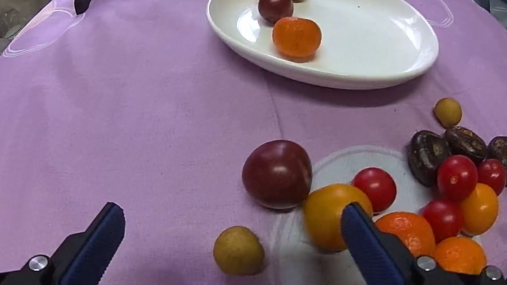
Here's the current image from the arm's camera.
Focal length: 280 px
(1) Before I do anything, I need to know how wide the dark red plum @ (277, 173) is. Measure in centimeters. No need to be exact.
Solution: Around 4 centimeters, I'd say.
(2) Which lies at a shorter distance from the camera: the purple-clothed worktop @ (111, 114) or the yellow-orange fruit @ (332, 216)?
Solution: Going with the yellow-orange fruit.
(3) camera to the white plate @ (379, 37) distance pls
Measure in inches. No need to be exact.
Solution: 11 inches, roughly.
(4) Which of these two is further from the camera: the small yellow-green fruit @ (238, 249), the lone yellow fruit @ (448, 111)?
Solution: My answer is the lone yellow fruit.
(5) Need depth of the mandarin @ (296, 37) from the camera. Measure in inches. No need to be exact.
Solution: Around 9 inches.
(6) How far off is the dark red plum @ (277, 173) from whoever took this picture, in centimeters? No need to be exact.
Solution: The dark red plum @ (277, 173) sits about 15 centimeters away.
